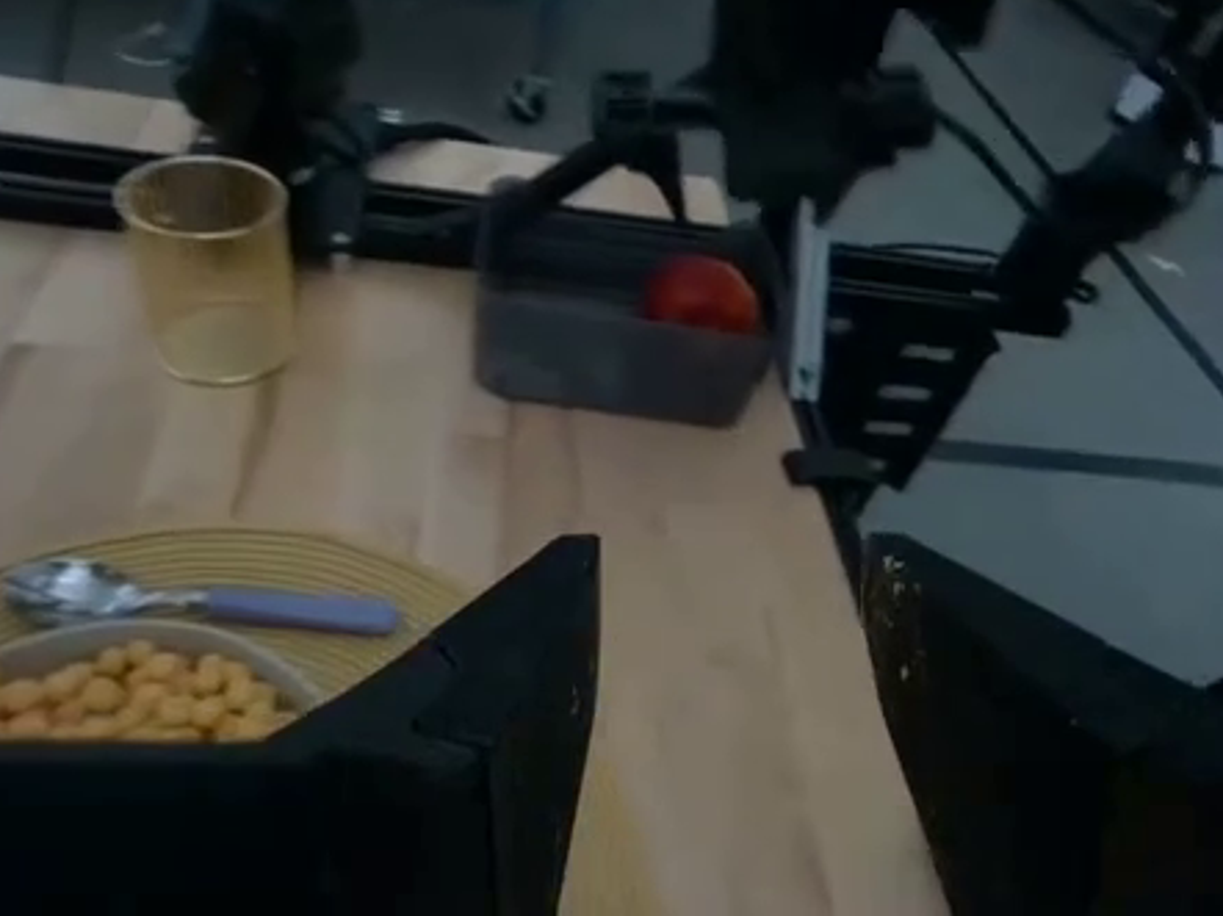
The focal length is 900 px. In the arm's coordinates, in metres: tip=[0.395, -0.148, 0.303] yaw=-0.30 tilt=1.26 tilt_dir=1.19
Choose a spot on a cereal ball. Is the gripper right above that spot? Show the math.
Cereal ball: at (17, 693)
Spot straight below the gripper: below the image
Error right in the image ≈ -0.184 m
Error up in the image ≈ 0.108 m
Image right, in the arm's axes = (cos(yaw), sin(yaw)) = (cos(-0.30), sin(-0.30)) = (0.955, -0.296)
Image up, in the arm's axes = (-sin(yaw), cos(yaw)) = (0.296, 0.955)
Move = error right · image right + error up · image up = -0.184 · (0.955, -0.296) + 0.108 · (0.296, 0.955) = (-0.144, 0.158) m
New position = tip + move = (0.395, -0.148) + (-0.144, 0.158) = (0.251, 0.010) m
Distance to move = √((-0.144)² + 0.158²) = 0.214 m
Lined up (within 0.02 m)? 0.214 ≥ 0.02, so no
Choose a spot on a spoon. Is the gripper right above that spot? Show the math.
Spoon: at (62, 593)
Spot straight below the gripper: below the image
Error right in the image ≈ -0.215 m
Error up in the image ≈ 0.184 m
Image right, in the arm's axes = (cos(yaw), sin(yaw)) = (cos(-0.30), sin(-0.30)) = (0.955, -0.296)
Image up, in the arm's axes = (-sin(yaw), cos(yaw)) = (0.296, 0.955)
Move = error right · image right + error up · image up = -0.215 · (0.955, -0.296) + 0.184 · (0.296, 0.955) = (-0.151, 0.239) m
New position = tip + move = (0.395, -0.148) + (-0.151, 0.239) = (0.244, 0.091) m
Distance to move = √((-0.151)² + 0.239²) = 0.283 m
Lined up (within 0.02 m)? 0.283 ≥ 0.02, so no
